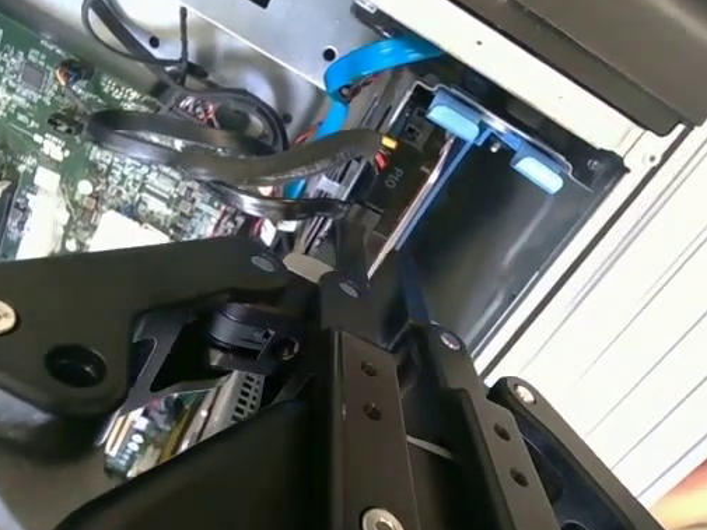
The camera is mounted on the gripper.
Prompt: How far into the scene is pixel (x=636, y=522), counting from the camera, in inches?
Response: 3.6 inches.

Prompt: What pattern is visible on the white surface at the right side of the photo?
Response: The white surface is marked with thin, parallel straight lines.

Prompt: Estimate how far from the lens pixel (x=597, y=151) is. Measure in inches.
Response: 6.6 inches.

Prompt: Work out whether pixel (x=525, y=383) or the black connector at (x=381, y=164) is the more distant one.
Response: The black connector at (x=381, y=164).

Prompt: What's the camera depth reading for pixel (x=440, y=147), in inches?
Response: 7.1 inches.

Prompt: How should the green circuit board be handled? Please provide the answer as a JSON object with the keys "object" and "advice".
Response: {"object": "green circuit board", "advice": "Disconnect the power, discharge static electricity first, and avoid pressing on the components."}

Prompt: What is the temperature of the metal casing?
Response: The photo cannot show its temperature.

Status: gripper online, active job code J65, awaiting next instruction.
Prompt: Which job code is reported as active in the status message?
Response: The active job code is J65.

